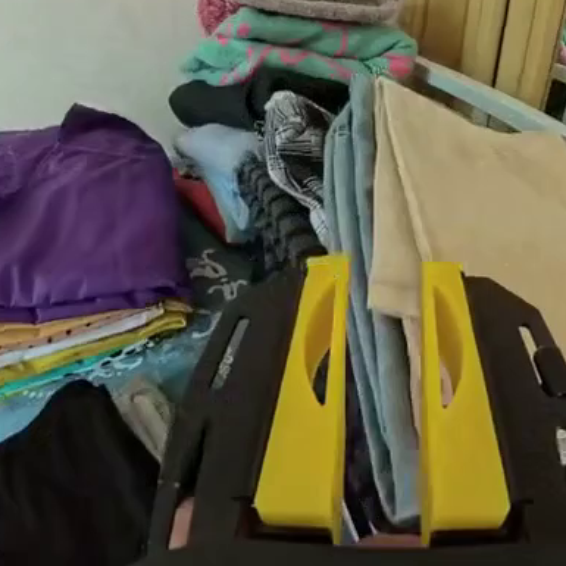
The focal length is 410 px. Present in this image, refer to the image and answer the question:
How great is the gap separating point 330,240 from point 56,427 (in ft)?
0.89

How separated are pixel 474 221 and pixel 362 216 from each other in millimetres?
73

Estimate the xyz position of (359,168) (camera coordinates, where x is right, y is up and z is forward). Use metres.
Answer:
(0.048, 0.075, 0.259)

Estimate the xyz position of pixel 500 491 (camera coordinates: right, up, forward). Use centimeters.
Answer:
(3.4, -3.5, 5.6)

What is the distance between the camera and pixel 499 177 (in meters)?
0.28

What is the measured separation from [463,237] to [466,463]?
192 millimetres

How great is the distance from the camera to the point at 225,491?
6.6 cm

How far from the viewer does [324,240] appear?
0.27 m

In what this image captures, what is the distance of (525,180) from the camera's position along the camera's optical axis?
283 millimetres

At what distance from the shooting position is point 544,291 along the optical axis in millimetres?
217

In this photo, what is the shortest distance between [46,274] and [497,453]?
394 millimetres

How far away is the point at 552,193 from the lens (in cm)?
27.9

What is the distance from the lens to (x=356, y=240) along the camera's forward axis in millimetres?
245

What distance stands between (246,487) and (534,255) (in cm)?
24.4

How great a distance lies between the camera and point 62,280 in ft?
1.18

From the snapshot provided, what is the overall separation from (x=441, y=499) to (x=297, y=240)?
0.23 metres

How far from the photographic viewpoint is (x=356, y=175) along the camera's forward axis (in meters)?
0.26

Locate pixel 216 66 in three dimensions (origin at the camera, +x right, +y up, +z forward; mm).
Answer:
(-90, 257, 466)
